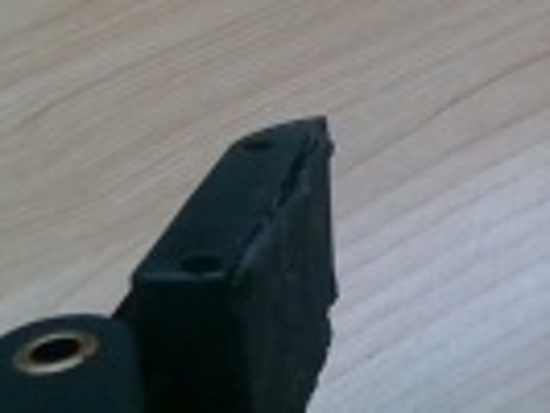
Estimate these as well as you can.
In the real scene, pixel (432, 348) and pixel (84, 303) are separated by 0.08 metres, point to point.
Of pixel (432, 348) and pixel (14, 18), the shallower in depth is pixel (432, 348).
Ranking pixel (523, 150) and pixel (221, 196) by depth, the farther comes out as pixel (523, 150).
